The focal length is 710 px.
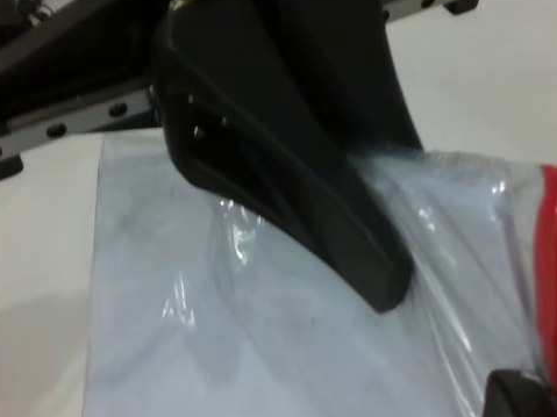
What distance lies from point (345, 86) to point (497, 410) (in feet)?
0.240

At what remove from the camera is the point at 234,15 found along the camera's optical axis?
14.7 centimetres

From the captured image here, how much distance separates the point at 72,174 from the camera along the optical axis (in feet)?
1.724

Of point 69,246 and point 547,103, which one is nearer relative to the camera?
point 547,103

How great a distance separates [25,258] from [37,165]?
0.345 ft

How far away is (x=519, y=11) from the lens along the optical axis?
425mm

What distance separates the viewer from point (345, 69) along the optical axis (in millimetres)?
152

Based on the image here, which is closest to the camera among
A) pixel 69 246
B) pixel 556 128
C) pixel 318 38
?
pixel 318 38

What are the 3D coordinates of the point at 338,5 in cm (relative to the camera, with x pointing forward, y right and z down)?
(15.5, 1.3, -4.4)

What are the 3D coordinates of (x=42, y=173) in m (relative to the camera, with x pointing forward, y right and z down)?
(0.546, -0.182, -0.027)

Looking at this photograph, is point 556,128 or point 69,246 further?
point 69,246

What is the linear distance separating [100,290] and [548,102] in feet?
0.864

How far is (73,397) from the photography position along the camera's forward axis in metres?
0.371

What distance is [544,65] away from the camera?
1.262 feet

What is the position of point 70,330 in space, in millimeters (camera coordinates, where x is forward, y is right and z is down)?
(408, -121, 71)

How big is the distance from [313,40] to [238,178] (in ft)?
0.131

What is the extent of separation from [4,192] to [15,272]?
0.105 m

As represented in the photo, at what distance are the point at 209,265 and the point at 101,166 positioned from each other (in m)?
0.159

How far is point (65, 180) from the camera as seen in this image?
0.523 metres

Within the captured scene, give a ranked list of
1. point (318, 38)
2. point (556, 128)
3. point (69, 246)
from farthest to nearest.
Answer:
point (69, 246), point (556, 128), point (318, 38)

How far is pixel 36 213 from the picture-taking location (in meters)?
0.511

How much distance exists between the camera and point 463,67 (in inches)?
16.18

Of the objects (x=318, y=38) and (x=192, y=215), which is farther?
(x=192, y=215)
